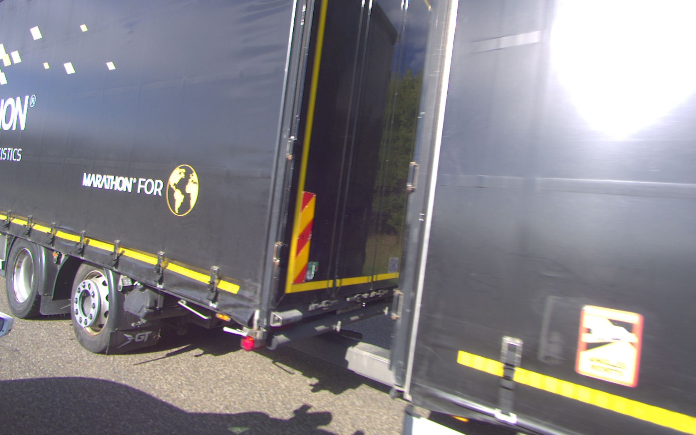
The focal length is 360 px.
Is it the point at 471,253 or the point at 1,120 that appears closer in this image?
the point at 471,253

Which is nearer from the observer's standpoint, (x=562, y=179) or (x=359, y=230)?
(x=562, y=179)

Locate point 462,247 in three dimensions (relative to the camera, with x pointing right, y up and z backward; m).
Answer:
(0.48, -0.08, -1.52)

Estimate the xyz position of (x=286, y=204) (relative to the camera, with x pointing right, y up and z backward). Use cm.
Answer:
(-37, 13, -209)

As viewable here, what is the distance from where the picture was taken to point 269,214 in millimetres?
2110

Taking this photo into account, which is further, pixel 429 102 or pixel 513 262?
pixel 429 102

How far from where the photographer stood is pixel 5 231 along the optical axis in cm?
424

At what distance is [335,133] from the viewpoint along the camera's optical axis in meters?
2.21

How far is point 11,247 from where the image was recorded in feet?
13.7

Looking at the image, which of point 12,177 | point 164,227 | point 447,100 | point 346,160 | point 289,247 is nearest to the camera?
point 447,100

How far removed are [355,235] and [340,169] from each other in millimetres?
552

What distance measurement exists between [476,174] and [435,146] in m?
0.25

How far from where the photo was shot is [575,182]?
1295 millimetres

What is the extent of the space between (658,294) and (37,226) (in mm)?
5097

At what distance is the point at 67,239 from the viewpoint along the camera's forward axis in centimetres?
343

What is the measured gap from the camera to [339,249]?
92.6 inches

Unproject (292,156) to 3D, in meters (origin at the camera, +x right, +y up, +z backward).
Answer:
(-0.33, 0.40, -2.08)

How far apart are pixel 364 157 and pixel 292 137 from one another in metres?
0.54

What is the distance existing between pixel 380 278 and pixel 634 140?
7.50 feet

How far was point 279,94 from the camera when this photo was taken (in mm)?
2158

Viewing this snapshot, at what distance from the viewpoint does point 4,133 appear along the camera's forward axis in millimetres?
4388

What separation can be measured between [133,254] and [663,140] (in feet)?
11.3

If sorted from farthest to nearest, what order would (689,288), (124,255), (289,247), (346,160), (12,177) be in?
1. (12,177)
2. (124,255)
3. (346,160)
4. (289,247)
5. (689,288)
